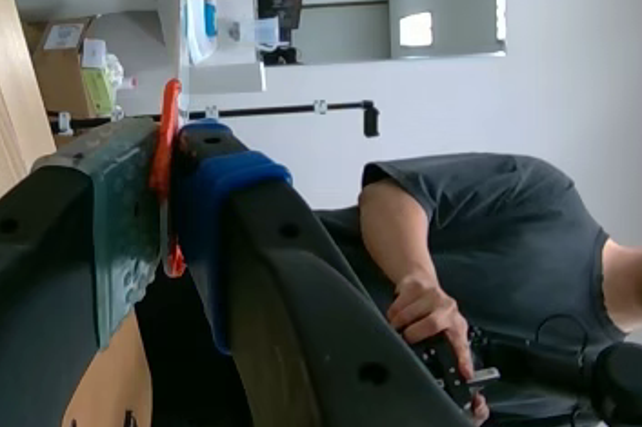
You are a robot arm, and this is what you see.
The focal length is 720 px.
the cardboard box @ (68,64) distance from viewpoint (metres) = 2.050
